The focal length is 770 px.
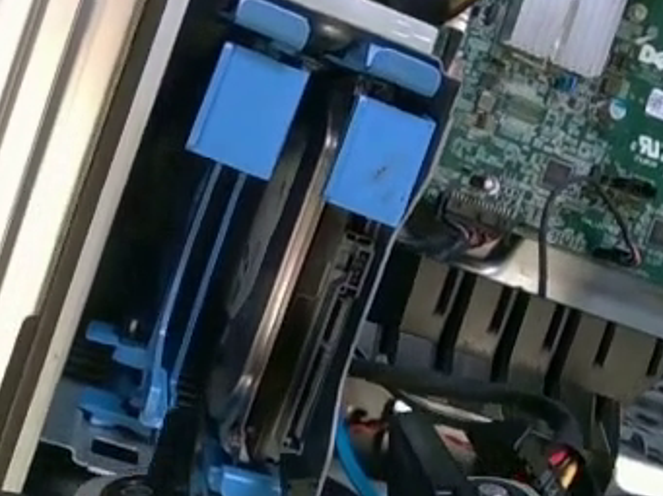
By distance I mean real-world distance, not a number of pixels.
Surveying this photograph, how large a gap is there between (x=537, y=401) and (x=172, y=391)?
0.12 m

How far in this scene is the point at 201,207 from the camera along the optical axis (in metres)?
0.20

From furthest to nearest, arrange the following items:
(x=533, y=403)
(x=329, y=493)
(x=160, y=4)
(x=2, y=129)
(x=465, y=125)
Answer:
(x=465, y=125) > (x=2, y=129) > (x=533, y=403) > (x=329, y=493) > (x=160, y=4)

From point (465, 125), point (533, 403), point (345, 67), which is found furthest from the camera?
point (465, 125)

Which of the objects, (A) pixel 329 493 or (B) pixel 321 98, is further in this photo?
(A) pixel 329 493

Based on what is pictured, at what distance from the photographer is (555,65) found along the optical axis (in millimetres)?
332

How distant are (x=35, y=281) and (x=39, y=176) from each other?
0.05 m

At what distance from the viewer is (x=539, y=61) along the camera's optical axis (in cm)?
33.1

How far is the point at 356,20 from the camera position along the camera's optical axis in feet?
0.58

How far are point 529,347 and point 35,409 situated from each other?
17.1cm

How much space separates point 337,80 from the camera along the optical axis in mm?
187

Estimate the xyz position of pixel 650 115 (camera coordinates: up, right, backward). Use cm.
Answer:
(5.9, 14.1, -35.4)

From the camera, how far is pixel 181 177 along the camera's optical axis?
0.20 metres

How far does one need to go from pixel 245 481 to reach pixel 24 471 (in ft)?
0.17

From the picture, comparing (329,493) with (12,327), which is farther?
(12,327)

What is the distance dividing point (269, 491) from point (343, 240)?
0.206ft

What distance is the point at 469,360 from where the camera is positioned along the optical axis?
265mm

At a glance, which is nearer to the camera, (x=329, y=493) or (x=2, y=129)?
(x=329, y=493)

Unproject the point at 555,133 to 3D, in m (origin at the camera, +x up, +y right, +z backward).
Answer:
(0.050, 0.097, -0.344)

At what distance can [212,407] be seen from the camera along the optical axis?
0.692 ft

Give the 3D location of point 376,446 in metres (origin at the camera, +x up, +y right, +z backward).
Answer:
(-0.062, 0.013, -0.247)

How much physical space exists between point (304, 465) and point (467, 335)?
3.60 inches

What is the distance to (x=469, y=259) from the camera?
35.8 cm
